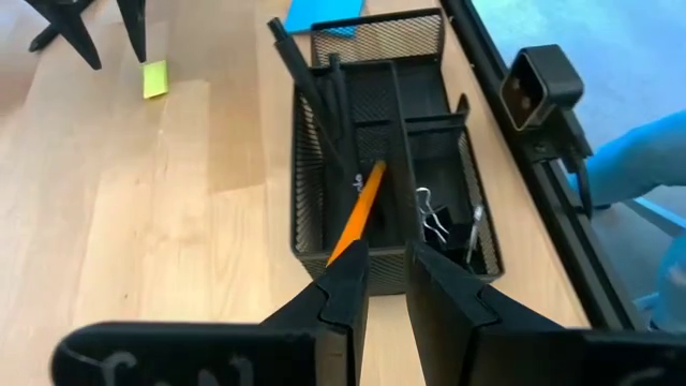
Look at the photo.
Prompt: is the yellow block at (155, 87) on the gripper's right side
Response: no

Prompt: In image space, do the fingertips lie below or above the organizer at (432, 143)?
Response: below

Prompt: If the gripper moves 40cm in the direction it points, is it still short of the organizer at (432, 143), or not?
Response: no

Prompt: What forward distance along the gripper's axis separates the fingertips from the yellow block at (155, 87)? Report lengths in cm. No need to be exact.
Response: approx. 25cm

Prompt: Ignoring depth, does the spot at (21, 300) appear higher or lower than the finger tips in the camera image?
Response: lower

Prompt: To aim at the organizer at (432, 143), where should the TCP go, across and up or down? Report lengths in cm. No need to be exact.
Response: 5cm right, 0cm up

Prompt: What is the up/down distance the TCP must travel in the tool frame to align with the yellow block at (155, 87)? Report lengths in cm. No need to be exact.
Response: 4cm up

